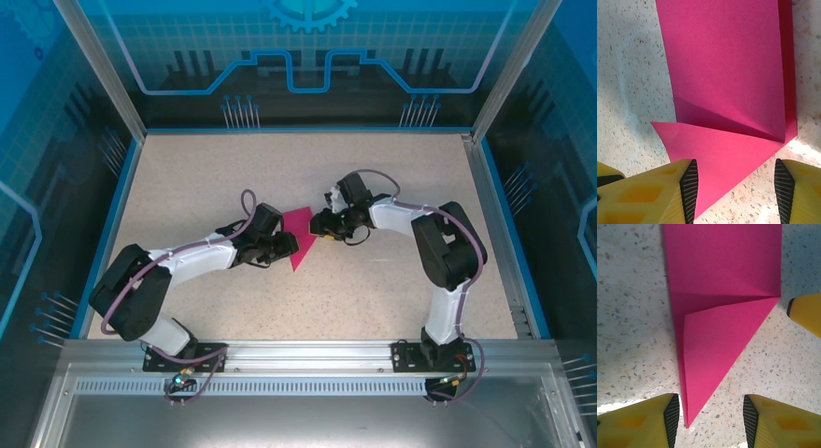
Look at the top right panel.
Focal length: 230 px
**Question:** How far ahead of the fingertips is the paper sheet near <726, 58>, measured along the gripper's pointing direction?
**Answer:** 4.3 cm

